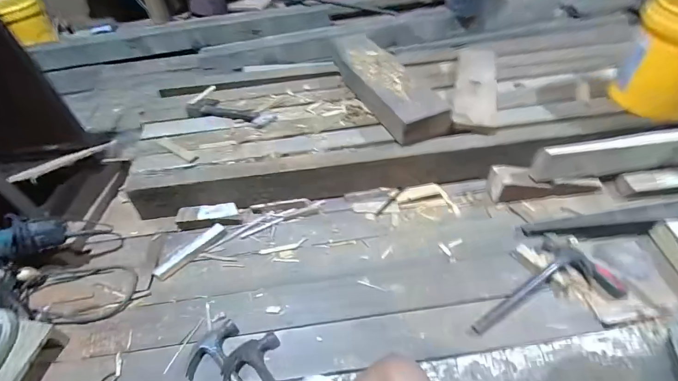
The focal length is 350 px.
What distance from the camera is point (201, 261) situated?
2.832 feet

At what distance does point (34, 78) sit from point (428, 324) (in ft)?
3.838

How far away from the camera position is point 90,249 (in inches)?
35.22

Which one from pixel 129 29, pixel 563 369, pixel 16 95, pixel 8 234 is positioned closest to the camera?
pixel 563 369

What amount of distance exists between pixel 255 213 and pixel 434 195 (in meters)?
0.501

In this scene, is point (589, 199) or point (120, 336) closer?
point (120, 336)

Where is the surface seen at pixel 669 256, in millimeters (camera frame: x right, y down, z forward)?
(741, 151, 814)

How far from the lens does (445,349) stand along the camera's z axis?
703mm

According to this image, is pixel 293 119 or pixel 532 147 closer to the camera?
pixel 532 147

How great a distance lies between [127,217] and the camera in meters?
1.020

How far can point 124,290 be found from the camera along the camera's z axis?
80.1 cm

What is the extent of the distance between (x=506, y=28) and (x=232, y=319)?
1678 mm

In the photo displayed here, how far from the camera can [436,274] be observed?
0.825 metres

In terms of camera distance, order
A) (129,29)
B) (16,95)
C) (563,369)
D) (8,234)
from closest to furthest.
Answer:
1. (563,369)
2. (8,234)
3. (16,95)
4. (129,29)

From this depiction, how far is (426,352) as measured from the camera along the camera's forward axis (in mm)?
696

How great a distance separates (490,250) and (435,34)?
3.777ft

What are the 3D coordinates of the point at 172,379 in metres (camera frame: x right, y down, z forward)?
(-0.329, 0.373, 0.656)

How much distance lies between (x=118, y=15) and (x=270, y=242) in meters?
1.788

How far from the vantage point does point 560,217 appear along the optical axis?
911mm

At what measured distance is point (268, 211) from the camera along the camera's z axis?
0.952 meters

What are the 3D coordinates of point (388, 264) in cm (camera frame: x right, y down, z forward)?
(11.8, 18.1, 84.3)

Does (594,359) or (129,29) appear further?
(129,29)

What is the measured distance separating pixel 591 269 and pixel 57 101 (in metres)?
1.443
